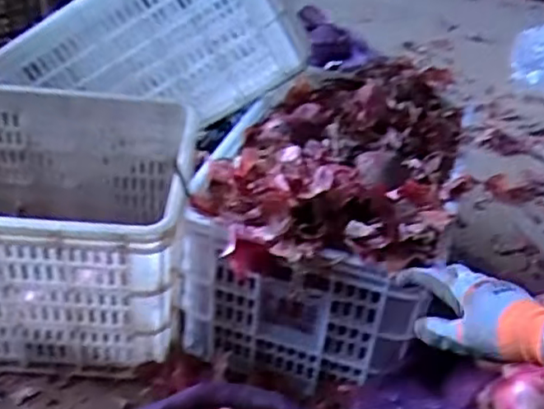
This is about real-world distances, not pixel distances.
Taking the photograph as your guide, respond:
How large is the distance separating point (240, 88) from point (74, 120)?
0.310 m

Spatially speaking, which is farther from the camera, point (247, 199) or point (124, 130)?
point (124, 130)

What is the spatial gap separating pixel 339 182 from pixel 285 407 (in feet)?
0.940

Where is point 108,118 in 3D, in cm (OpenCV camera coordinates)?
(-29.5, -15.5, 111.8)

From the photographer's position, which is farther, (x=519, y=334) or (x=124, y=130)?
(x=124, y=130)

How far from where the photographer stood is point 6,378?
0.925 meters

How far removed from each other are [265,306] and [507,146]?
948 millimetres

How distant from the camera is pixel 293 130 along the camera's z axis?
37.93 inches

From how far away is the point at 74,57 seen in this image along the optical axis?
1120 mm

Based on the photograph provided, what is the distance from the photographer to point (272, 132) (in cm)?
94.8

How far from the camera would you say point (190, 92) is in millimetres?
1162

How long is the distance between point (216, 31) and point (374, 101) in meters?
0.325

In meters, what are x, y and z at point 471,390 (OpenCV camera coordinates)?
(0.249, 0.232, 0.777)

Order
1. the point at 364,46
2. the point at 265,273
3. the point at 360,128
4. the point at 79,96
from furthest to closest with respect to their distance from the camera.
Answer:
the point at 364,46, the point at 79,96, the point at 360,128, the point at 265,273

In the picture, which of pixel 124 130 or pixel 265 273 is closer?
pixel 265 273

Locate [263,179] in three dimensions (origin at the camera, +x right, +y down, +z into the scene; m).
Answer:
(-0.011, -0.033, 0.809)

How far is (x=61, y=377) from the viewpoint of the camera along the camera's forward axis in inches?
36.84

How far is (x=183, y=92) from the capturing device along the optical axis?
1.153m

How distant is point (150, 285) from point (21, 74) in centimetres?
54.3

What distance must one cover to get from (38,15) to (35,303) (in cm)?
91.0

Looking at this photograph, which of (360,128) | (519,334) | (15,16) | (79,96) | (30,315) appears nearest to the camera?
(519,334)

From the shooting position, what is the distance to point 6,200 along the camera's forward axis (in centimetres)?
119.8

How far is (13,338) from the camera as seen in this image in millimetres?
913
